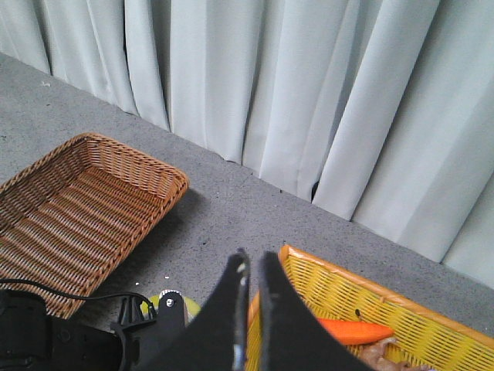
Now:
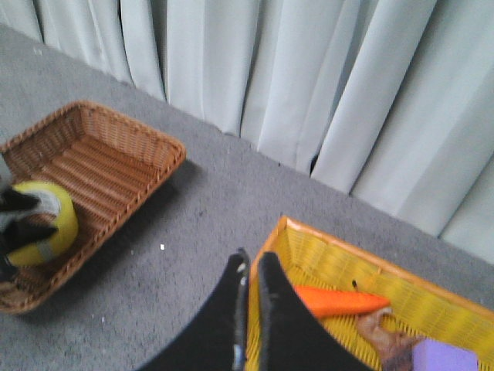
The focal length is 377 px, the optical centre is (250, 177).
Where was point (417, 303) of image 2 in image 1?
[420, 332]
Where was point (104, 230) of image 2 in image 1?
[109, 263]
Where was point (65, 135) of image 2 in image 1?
[71, 167]
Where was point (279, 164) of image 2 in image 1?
[280, 191]
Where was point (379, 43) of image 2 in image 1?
[374, 77]
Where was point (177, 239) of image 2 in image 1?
[182, 269]
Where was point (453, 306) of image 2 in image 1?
[457, 335]
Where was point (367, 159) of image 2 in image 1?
[368, 186]
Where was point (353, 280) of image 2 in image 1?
[357, 310]
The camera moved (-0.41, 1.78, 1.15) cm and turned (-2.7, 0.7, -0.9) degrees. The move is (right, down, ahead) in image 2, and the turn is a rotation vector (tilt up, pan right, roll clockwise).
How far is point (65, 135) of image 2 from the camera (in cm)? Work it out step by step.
In image 1: (71, 167)
Lens distortion: small
With the camera's turn undone = (71, 167) rotated by (2.7, -0.7, 0.9) degrees = (65, 146)
Parallax in y = 146 - 135 = 11 px
Pixels from centre = 146 - 177 = -31 px
Depth = (focal length * move down - pixels from centre * move ahead) / parallax = (377 * 1.78 - (-31) * 1.15) / 11 = (671.06 - (-35.65)) / 11 = 706.71 / 11 = 64.2 cm
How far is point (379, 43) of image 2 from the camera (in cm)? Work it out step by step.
In image 1: (374, 77)
Lens distortion: small
With the camera's turn undone = (374, 77) rotated by (2.7, -0.7, 0.9) degrees = (372, 60)
Parallax in y = 60 - 43 = 17 px
Pixels from centre = 60 - 177 = -117 px
Depth = (focal length * move down - pixels from centre * move ahead) / parallax = (377 * 1.78 - (-117) * 1.15) / 17 = (671.06 - (-134.55)) / 17 = 805.61 / 17 = 47.4 cm
